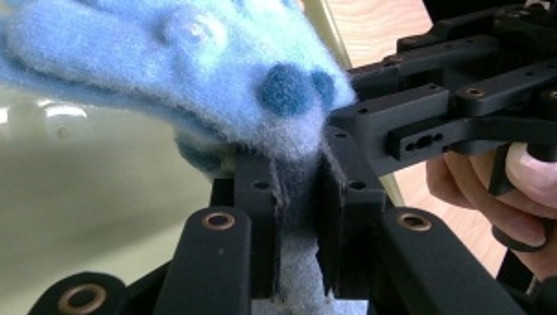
estimated 3D distance, the glove seen at 170,50 to the spot at pixel 124,212 = 0.117 metres.
the glove seen at 170,50 z-depth = 0.081 metres.
range to the spot at pixel 124,212 = 0.177 metres.
direct distance the spot at pixel 91,175–the spot at pixel 152,140 = 0.036 metres.
